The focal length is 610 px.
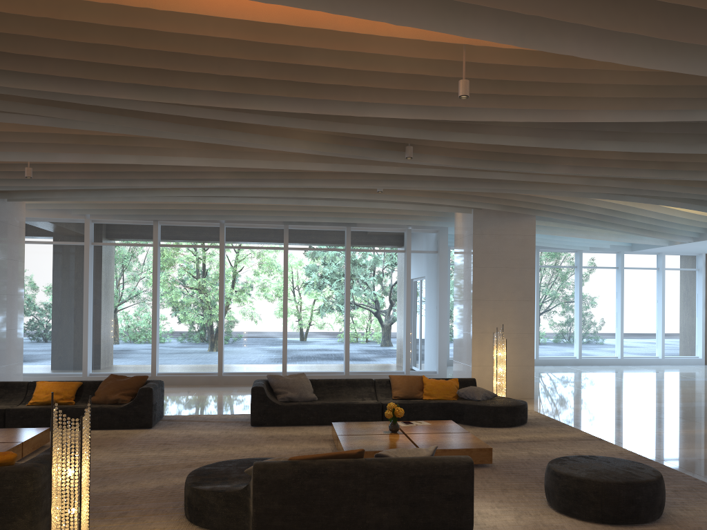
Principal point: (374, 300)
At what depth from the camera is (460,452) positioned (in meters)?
6.54

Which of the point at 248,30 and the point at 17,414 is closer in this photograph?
the point at 248,30

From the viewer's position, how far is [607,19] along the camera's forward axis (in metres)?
4.02

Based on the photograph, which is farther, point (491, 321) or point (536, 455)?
point (491, 321)

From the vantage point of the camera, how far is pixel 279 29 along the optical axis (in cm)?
489

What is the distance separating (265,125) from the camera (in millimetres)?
6635

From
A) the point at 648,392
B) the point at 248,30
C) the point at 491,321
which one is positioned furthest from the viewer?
the point at 648,392

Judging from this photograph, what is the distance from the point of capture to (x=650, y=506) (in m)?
4.88

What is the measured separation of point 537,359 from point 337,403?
36.0ft

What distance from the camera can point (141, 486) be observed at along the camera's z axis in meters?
5.78

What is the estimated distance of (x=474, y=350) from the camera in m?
11.6

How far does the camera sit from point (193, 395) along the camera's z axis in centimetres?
1172

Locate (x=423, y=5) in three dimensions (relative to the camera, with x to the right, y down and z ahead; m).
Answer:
(0.31, -1.87, 3.87)

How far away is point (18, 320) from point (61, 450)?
29.0ft

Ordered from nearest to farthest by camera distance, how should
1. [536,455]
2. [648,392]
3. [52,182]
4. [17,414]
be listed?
[536,455] < [17,414] < [52,182] < [648,392]

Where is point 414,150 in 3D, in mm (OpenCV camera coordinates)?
(477, -1799, 7326)

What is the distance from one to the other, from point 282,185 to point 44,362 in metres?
7.36

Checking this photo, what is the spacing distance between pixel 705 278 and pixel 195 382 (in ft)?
51.5

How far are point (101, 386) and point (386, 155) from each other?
17.5 feet

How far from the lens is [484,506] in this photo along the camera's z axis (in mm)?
5325

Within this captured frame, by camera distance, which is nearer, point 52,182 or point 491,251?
point 52,182

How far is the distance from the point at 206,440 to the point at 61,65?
4647mm

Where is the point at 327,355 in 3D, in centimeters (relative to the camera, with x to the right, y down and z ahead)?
(-106, 123, 1380)
